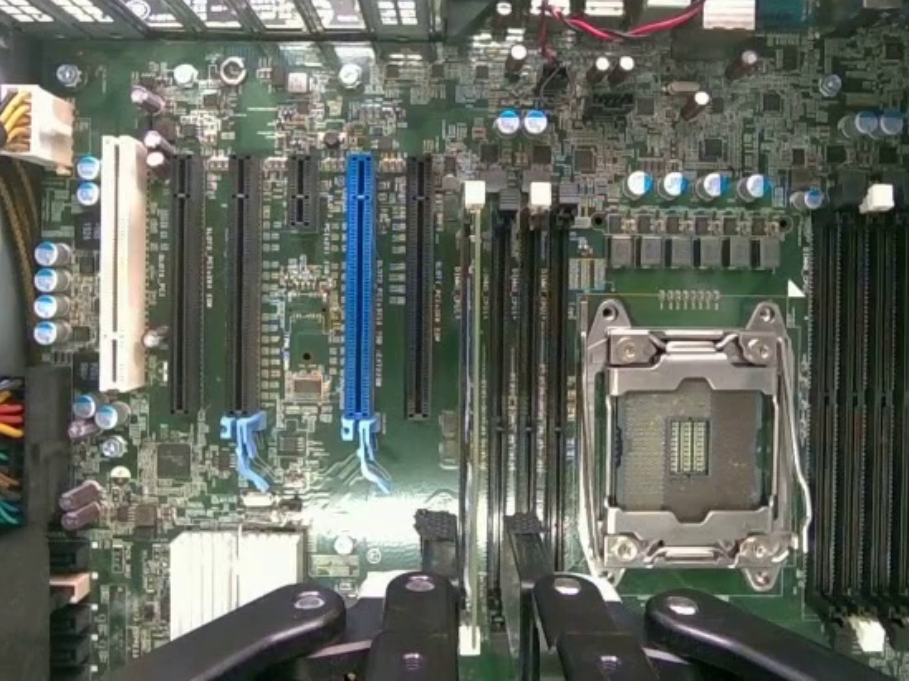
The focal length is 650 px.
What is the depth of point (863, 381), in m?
0.231
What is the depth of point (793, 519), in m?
0.230
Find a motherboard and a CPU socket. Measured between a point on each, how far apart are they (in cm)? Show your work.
Motherboard: at (479, 279), depth ≈ 23.0 cm
CPU socket: at (692, 433), depth ≈ 23.1 cm
Gap in the image plane ≈ 9.4 cm
Depth gap = 23.1 - 23.0 = 0.1 cm
Total distance = √(gap in the image plane² + depth gap²) = √(9.4² + 0.1²) = 9.4 cm
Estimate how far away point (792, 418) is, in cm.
22.6
